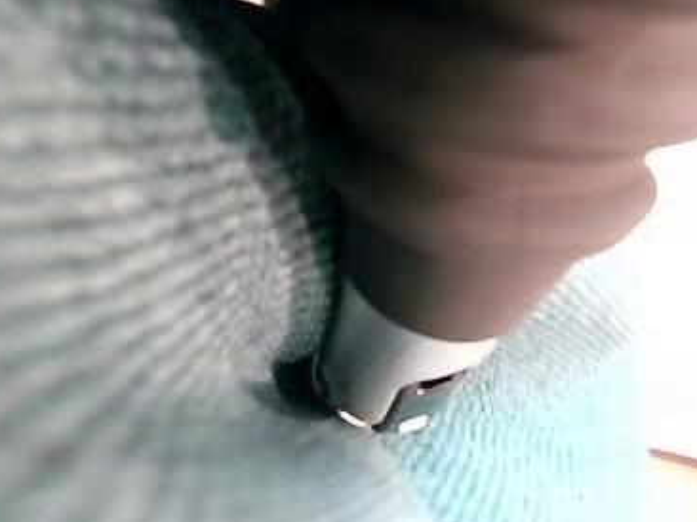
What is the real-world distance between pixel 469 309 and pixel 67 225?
0.055m

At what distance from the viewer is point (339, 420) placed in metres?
0.078

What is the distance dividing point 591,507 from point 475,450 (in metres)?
0.021

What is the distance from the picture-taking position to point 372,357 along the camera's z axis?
0.085m

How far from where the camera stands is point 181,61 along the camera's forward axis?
6.4 centimetres

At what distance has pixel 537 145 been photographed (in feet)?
0.252

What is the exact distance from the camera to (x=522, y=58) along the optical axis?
0.090m

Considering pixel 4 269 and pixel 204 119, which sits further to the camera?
pixel 204 119

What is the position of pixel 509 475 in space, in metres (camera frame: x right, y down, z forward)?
(0.025, 0.034, 0.092)

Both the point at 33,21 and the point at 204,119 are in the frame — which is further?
the point at 204,119

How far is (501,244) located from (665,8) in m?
0.046

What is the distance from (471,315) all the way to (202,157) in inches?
1.65

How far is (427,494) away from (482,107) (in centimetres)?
6.2

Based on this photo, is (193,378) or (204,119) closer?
(193,378)

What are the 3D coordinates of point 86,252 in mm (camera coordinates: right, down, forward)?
(-20, -1, 42)

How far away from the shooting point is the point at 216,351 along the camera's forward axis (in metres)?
0.052

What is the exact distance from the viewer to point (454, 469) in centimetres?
9.2

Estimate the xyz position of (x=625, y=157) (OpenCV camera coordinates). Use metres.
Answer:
(0.033, -0.012, 0.073)

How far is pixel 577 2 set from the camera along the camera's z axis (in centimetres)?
8.9

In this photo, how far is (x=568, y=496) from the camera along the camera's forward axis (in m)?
0.095

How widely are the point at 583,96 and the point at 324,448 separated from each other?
0.057 meters
